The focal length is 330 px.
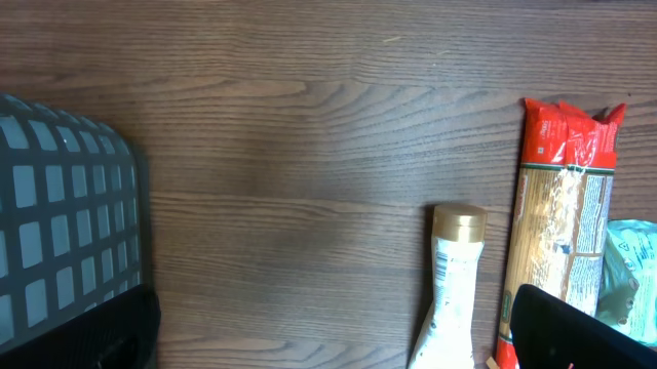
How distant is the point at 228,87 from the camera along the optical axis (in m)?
0.359

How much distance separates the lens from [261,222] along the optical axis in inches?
14.52

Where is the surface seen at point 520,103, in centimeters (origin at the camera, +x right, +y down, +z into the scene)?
(20.0, -8.7, 34.7)

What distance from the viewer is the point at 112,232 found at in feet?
0.945

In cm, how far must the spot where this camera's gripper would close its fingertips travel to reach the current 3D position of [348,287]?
28.7

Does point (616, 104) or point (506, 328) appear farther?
point (616, 104)

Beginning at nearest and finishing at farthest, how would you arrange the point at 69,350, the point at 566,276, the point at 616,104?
the point at 69,350 → the point at 566,276 → the point at 616,104

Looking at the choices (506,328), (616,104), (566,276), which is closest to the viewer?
(506,328)

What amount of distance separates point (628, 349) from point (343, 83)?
1.070ft

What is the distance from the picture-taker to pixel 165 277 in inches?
14.92

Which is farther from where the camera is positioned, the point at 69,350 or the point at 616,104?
the point at 616,104

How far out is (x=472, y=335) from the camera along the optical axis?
368 mm

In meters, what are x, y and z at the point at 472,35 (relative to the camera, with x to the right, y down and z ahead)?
(0.148, -0.156, 0.344)

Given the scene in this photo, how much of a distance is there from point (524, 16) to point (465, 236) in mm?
237

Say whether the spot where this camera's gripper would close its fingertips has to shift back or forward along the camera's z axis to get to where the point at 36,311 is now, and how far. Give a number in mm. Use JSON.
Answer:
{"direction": "forward", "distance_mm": 111}

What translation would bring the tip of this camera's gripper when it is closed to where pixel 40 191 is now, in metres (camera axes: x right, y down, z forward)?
(-0.187, -0.030, 0.118)

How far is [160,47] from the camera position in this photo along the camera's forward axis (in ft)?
1.176

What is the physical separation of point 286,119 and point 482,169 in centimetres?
21.6

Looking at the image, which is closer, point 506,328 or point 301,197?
point 506,328

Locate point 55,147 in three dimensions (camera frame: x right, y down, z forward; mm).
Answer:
(-192, -27, 231)

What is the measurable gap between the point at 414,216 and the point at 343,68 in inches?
6.93

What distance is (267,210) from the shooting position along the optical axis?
367mm

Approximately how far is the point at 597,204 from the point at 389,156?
20.2cm

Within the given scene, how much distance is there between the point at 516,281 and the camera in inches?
13.25

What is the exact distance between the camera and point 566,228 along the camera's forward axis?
0.314 metres

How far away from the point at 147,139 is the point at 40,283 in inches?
7.65

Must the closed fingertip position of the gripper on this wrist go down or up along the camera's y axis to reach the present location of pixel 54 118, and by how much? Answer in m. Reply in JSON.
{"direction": "up", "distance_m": 0.084}
